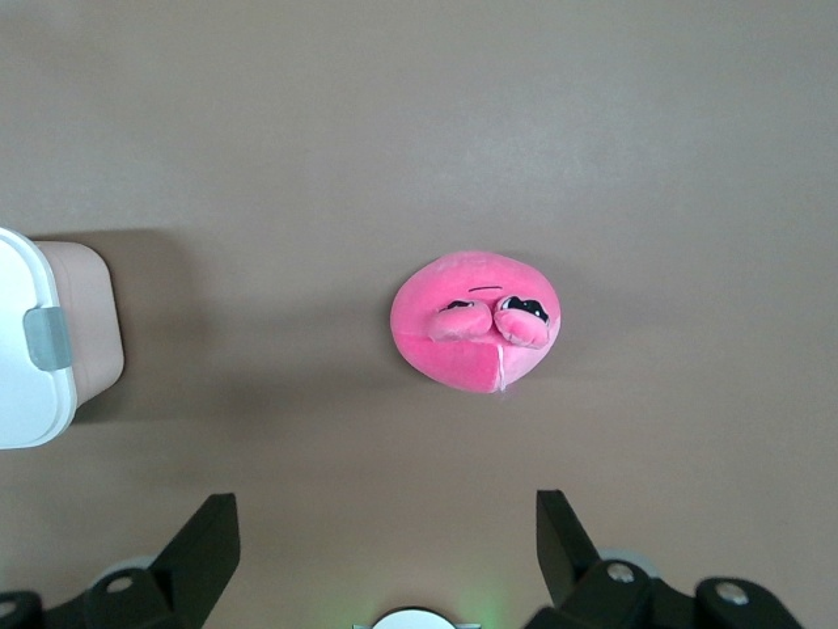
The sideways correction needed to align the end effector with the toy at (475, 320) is 2.4 inches right.
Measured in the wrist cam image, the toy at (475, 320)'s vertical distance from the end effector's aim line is 0.9 inches up.
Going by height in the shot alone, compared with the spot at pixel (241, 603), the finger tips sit higher.
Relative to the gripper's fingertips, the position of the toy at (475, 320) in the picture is higher.
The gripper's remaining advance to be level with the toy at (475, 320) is 11.4 inches.
